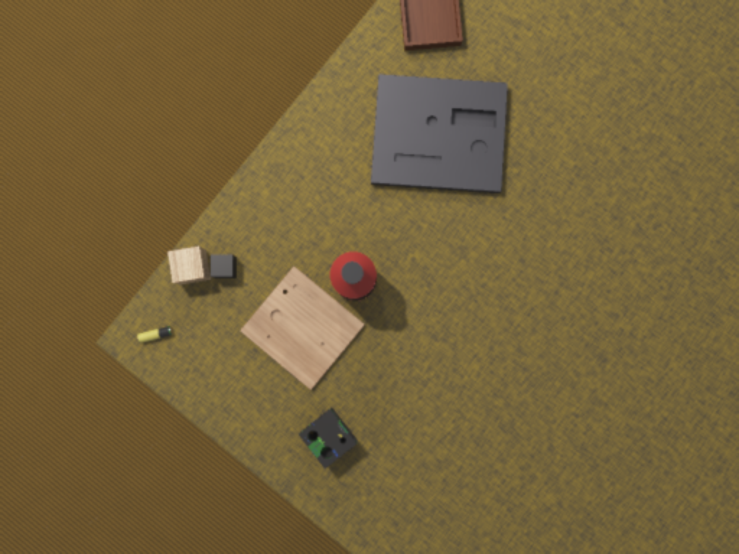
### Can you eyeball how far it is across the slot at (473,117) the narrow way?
2.6cm.

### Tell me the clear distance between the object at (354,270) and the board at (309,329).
1.1cm.

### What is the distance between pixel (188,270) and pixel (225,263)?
5.6cm.

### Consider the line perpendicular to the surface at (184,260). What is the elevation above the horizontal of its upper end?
90°.

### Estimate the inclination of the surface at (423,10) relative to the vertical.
90°.

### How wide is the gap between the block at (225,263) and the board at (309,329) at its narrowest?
5.8cm.

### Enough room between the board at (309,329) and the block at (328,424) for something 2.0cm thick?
Yes.

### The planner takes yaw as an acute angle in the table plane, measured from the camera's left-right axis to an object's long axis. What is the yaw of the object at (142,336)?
14°.

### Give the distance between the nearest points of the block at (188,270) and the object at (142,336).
6.5cm.

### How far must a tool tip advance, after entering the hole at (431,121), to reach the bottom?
0.8cm.

